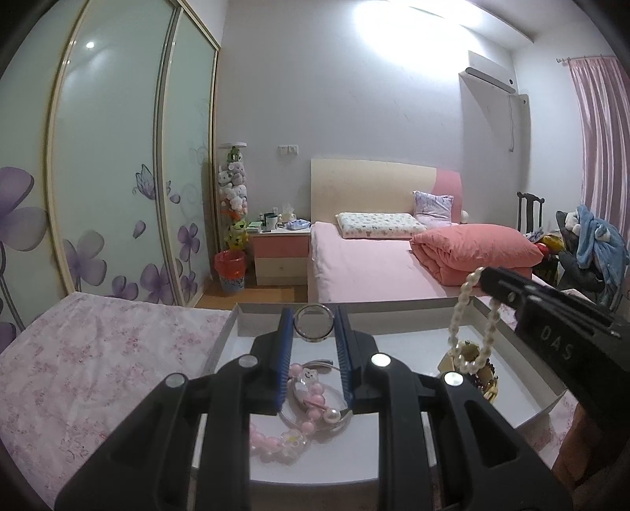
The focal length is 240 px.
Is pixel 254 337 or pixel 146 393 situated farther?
pixel 254 337

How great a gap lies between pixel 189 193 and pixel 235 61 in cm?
136.4

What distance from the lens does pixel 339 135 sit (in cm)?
189.9

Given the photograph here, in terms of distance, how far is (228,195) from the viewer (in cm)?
183.8

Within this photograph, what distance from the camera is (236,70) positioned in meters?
1.65

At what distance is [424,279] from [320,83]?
182.0 cm

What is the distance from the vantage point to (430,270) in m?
1.19

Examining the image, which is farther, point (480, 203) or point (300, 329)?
point (480, 203)

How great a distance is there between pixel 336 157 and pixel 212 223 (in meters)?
1.24

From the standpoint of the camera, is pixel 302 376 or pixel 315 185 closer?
pixel 302 376

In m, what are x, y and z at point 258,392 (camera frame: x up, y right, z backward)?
(-0.044, -0.018, -0.067)

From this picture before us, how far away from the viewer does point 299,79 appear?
171.7cm

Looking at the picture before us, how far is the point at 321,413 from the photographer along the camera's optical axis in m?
0.16

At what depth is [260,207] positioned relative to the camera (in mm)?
2076

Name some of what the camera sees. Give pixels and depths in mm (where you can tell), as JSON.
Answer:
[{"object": "white tray", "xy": [252, 315], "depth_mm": 276}, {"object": "pink nightstand", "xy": [282, 252], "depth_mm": 1847}, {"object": "wardrobe", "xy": [118, 157], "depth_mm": 775}, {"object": "thin bangle", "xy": [315, 413]}, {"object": "red bin", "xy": [230, 271], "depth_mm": 1776}, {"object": "silver ring", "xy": [313, 323]}]

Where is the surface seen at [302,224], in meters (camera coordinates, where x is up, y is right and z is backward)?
(0.256, -0.095, -1.940)

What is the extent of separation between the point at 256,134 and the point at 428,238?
1.61 m

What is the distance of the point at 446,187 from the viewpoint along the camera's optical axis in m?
1.98
